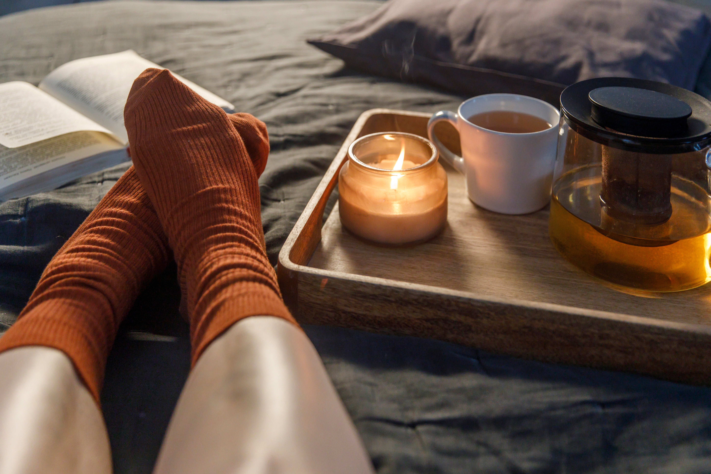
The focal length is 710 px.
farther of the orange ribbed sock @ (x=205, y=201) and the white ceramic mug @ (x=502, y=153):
white ceramic mug
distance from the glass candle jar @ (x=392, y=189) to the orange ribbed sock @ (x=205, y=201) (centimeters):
16.2
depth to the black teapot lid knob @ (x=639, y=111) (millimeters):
518
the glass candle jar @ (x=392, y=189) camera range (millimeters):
620
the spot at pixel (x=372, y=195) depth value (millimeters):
627
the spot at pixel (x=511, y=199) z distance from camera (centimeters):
68.8
